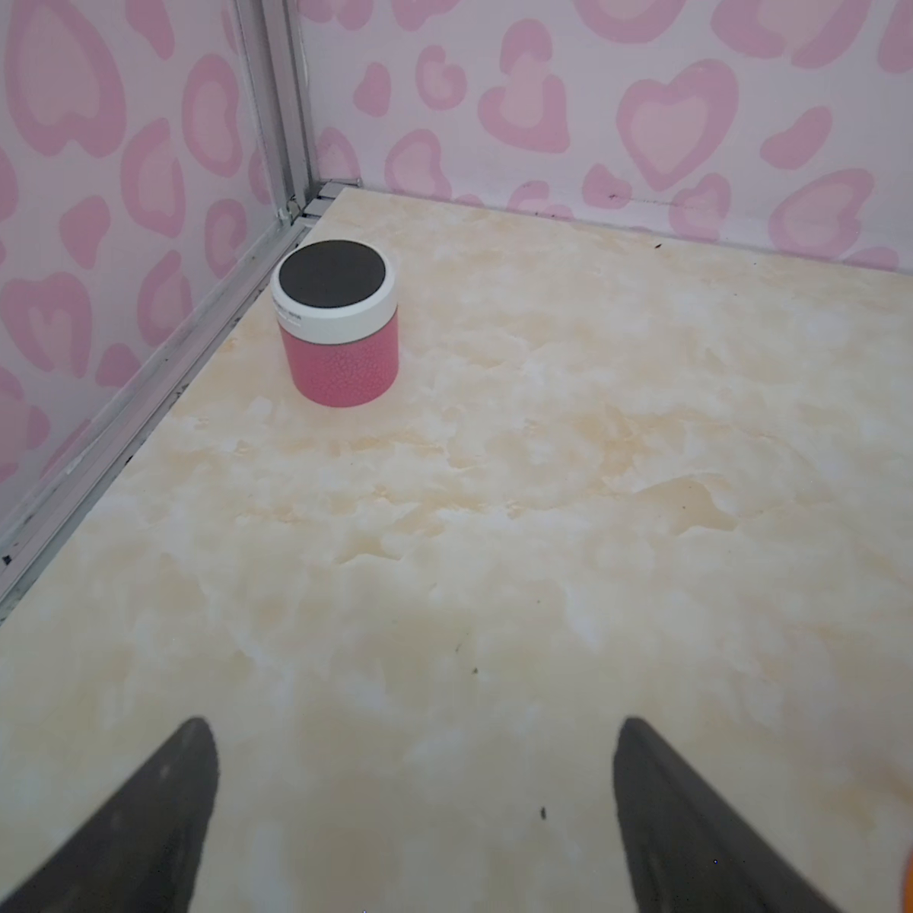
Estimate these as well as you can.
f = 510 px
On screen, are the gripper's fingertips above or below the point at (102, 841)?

In the image, the gripper's fingertips are above the point at (102, 841).

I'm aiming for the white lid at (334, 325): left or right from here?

My answer: left.

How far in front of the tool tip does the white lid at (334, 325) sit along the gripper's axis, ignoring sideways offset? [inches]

6.9in ahead.

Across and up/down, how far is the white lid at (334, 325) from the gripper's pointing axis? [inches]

It's 1.2in left and 1.3in up.

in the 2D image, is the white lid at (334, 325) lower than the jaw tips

No.

